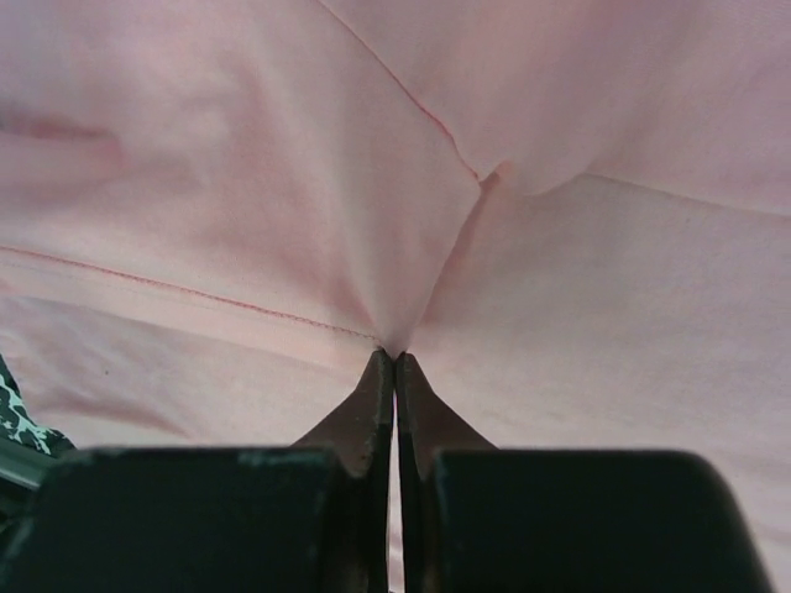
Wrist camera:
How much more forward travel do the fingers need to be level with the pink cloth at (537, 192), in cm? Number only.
2.6

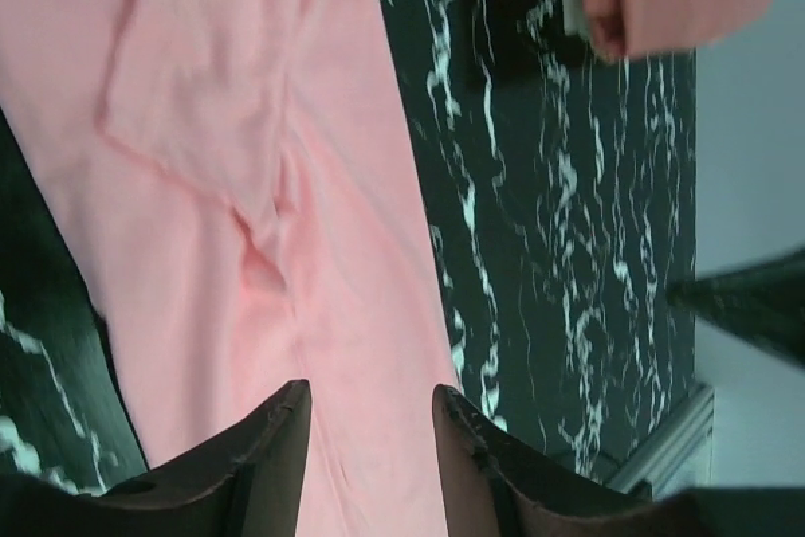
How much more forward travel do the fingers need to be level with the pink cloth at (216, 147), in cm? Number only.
14.4

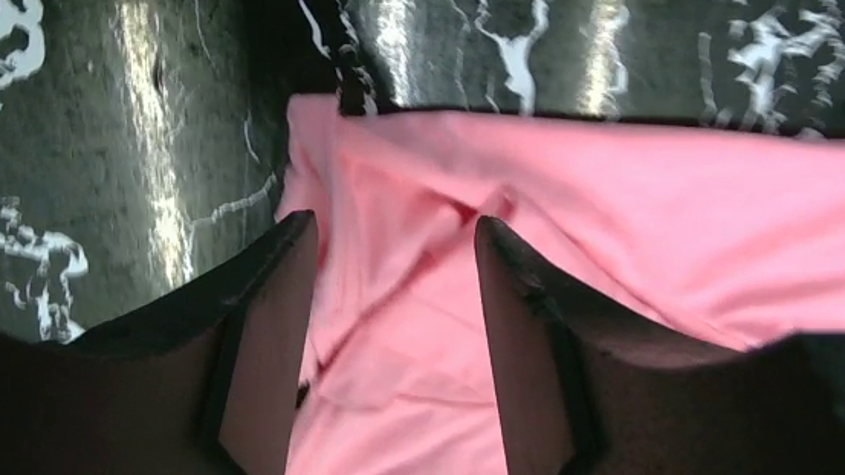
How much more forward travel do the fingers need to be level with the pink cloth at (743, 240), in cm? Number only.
5.1

